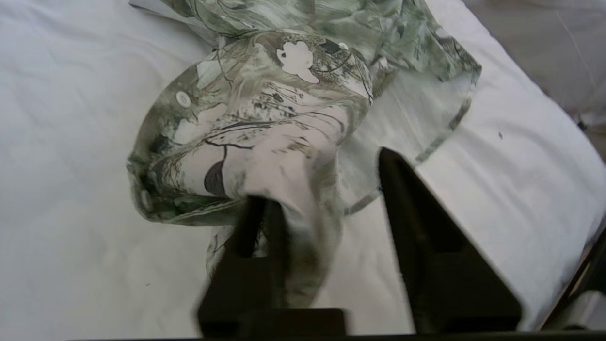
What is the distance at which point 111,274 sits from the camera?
271 mm

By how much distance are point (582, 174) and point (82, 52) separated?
646 mm

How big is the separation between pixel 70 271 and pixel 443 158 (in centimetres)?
40.5

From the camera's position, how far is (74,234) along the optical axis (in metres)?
0.277

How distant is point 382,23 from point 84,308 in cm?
43.5

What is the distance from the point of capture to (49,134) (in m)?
0.302

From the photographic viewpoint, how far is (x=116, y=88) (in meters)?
0.335

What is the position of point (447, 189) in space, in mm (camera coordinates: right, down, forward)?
(173, 23, 376)

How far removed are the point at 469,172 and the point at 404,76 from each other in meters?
0.146

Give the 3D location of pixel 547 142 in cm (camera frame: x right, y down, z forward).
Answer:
(34.1, -3.9, 43.4)

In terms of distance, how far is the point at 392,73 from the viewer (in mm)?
401

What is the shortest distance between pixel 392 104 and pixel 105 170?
1.080 ft

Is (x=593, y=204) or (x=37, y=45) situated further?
(x=593, y=204)

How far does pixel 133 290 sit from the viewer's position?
0.884 feet

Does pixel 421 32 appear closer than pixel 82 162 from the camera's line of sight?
No

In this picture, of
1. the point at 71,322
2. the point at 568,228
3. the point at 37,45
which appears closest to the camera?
the point at 71,322

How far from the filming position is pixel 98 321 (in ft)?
0.837

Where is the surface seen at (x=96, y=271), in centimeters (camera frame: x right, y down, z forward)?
(-17.8, 8.7, 26.9)

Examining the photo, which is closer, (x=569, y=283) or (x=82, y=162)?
(x=82, y=162)

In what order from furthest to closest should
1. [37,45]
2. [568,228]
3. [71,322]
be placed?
[568,228] → [37,45] → [71,322]

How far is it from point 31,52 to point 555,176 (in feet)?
2.090

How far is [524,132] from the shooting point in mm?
432

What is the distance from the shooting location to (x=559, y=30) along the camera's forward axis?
81.4 centimetres
